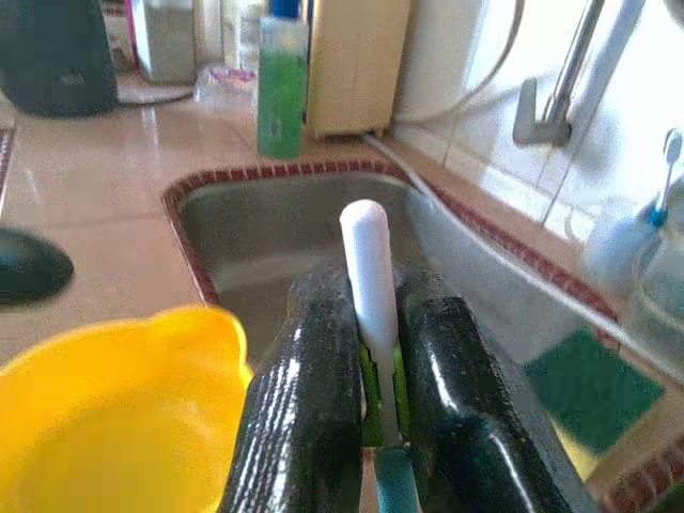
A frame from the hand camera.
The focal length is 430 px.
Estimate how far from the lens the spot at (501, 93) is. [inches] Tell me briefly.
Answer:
That's 21 inches.
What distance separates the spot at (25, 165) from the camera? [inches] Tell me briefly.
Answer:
I'd say 19 inches.
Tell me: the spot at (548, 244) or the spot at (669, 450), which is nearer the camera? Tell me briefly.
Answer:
The spot at (669, 450) is closer to the camera.
